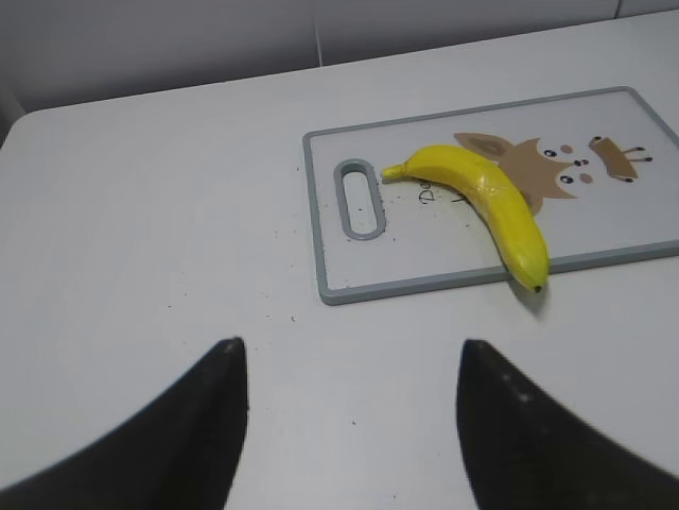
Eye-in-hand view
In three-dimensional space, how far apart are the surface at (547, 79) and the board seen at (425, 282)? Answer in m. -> 0.336 m
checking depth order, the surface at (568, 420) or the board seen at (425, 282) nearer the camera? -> the surface at (568, 420)
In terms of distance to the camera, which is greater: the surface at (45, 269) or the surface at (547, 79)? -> the surface at (547, 79)
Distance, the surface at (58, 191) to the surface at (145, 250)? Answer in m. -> 0.149 m
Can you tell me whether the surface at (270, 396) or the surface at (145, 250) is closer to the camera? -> the surface at (270, 396)
